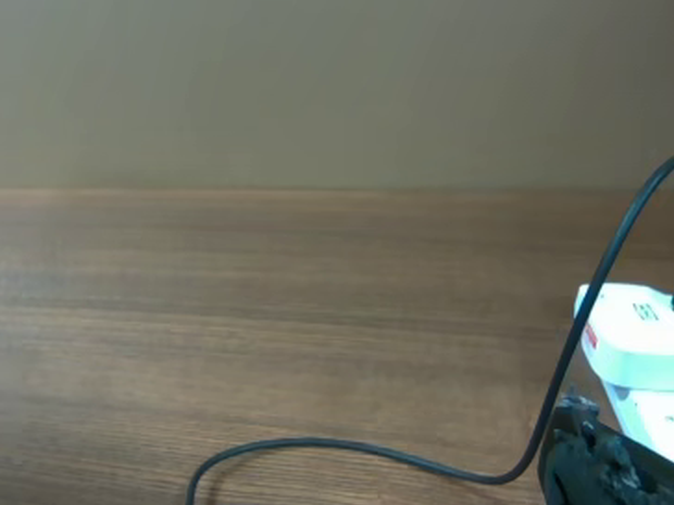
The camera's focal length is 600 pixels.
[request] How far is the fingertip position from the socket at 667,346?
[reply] approx. 29.4 centimetres
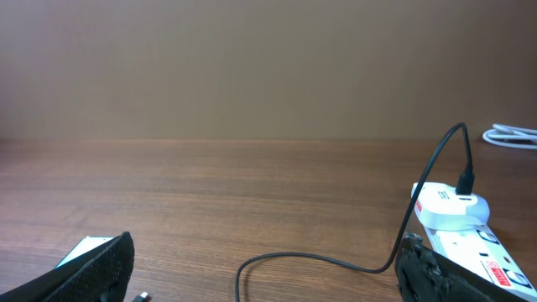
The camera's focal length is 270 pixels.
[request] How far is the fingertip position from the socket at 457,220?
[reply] approx. 29.9 centimetres
